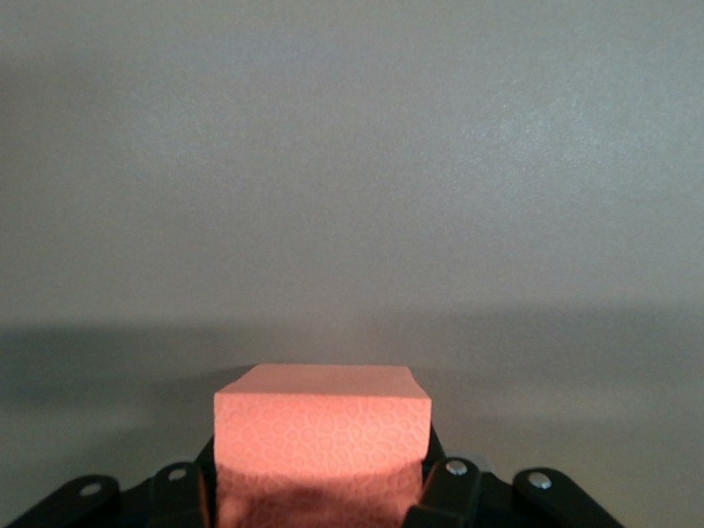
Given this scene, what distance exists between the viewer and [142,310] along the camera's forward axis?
182mm

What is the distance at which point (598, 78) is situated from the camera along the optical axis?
6.96 inches

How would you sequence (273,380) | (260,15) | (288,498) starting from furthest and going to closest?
(260,15), (273,380), (288,498)

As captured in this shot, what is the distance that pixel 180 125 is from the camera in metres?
0.178

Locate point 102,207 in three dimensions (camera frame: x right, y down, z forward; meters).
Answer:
(-0.102, -0.023, 0.180)

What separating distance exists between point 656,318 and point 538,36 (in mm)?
126

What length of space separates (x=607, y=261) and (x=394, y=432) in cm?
12.2

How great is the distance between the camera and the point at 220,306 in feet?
0.594

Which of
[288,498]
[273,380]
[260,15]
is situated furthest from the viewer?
[260,15]

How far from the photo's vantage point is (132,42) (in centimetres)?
17.7

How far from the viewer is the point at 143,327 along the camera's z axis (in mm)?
182

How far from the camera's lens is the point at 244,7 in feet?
0.577

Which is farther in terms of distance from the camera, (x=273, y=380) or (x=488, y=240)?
(x=488, y=240)

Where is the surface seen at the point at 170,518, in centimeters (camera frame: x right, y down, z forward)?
(-3.7, 5.1, 8.9)

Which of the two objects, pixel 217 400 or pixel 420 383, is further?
pixel 420 383

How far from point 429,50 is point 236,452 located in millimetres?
161

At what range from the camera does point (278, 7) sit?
0.577 ft

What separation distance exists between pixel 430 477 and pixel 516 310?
9.3cm

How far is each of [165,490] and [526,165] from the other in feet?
0.545

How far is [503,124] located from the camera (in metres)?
0.178

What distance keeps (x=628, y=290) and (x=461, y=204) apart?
79 mm

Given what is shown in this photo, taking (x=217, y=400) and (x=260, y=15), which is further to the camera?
(x=260, y=15)

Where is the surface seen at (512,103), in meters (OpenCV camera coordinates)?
(0.065, -0.065, 0.177)
